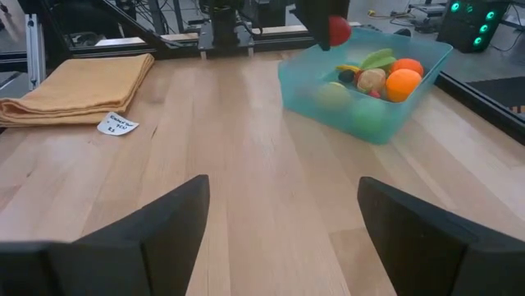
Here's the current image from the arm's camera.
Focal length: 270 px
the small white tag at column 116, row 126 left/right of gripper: left
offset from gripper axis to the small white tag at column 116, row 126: left 22.8cm, down 5.6cm
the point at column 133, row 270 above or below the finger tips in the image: below
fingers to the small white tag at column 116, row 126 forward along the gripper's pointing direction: 28.1cm
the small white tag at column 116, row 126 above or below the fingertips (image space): above
